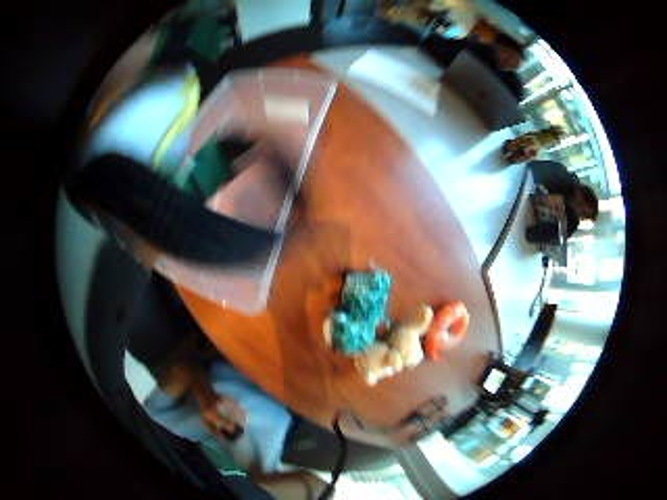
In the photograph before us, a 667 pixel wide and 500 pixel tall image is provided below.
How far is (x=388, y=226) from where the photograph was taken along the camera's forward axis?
301 mm

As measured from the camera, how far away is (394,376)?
294 mm

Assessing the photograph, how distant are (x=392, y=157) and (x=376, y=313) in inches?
12.26

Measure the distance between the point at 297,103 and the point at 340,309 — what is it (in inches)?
15.20

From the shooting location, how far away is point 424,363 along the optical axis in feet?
0.999

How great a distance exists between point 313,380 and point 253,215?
0.369m

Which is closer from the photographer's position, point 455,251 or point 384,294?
point 384,294

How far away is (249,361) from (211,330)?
106mm

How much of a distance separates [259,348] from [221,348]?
0.097 m

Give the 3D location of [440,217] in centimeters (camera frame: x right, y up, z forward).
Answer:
(23.4, 5.3, 31.9)

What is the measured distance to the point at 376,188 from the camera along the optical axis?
299mm

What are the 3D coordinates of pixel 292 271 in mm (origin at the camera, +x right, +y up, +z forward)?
(-82, -56, 276)

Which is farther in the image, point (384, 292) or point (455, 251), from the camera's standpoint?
point (455, 251)

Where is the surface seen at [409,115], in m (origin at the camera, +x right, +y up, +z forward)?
(0.190, 0.336, 0.324)

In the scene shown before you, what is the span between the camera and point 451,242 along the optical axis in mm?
322

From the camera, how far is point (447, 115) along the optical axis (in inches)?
13.59

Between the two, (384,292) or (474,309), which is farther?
(474,309)

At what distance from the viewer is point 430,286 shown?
313 millimetres

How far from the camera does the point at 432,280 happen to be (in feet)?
1.028

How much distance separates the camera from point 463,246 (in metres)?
0.329

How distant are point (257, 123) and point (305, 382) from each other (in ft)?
1.879
